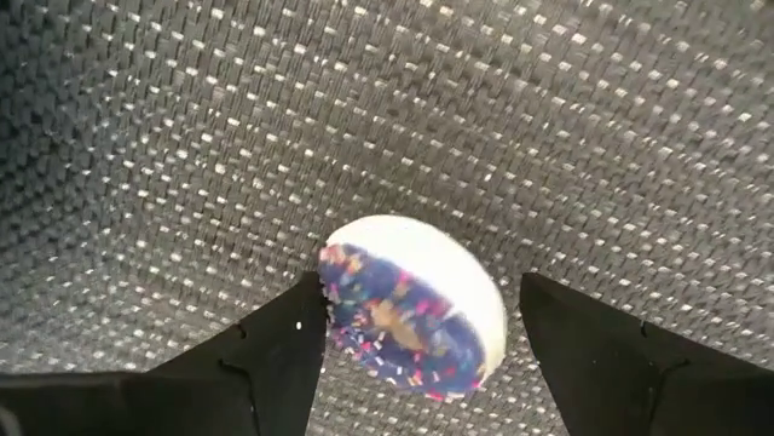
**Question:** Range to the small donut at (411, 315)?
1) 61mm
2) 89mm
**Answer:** 2)

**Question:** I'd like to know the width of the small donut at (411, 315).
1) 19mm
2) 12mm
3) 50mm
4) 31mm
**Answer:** 3)

